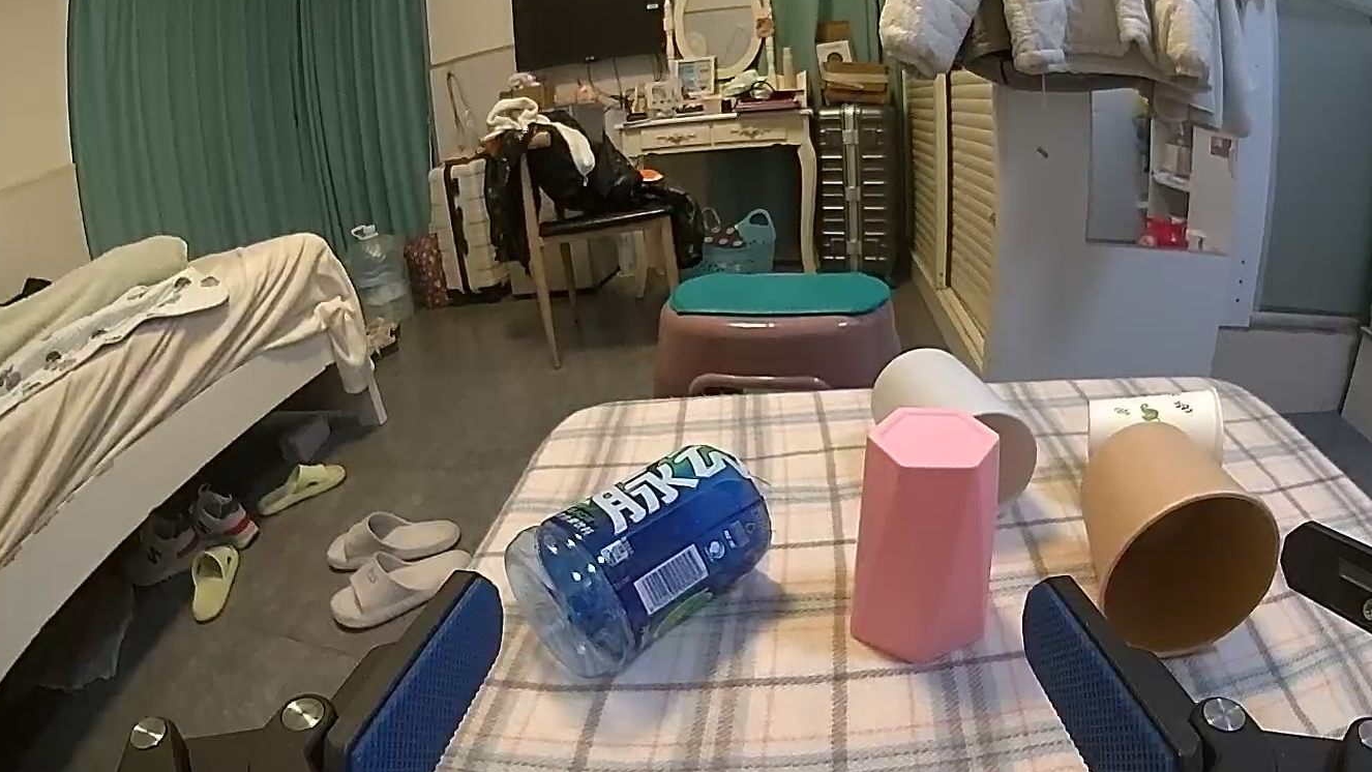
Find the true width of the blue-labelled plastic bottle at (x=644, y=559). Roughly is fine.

About 7 centimetres

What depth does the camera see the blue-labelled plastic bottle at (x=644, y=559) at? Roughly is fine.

About 25 centimetres

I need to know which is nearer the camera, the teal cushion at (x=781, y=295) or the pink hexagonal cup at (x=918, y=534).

The pink hexagonal cup

